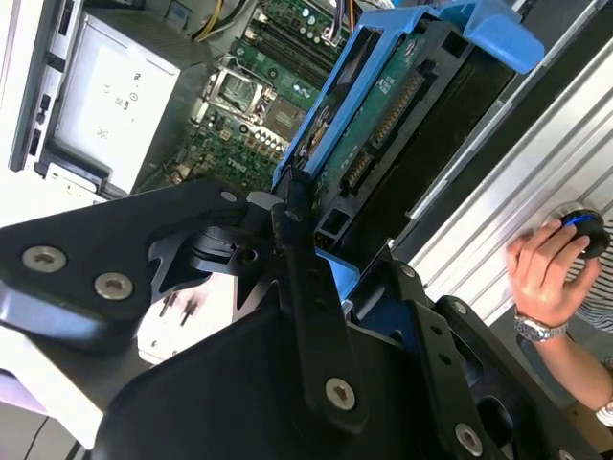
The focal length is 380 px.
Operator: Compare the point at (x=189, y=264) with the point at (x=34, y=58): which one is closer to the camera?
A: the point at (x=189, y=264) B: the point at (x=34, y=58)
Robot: A
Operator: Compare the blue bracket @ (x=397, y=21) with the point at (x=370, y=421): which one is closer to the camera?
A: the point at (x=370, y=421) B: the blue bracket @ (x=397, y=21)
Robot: A
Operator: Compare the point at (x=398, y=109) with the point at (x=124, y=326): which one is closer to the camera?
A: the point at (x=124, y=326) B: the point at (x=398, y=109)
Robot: A
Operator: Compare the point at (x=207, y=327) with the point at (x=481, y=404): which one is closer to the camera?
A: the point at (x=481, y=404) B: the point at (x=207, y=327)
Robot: A
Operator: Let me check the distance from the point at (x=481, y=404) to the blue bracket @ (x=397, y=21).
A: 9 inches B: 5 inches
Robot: B
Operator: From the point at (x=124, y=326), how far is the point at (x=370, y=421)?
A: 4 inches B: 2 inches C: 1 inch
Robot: B
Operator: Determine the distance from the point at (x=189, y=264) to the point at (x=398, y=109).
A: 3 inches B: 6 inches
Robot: A
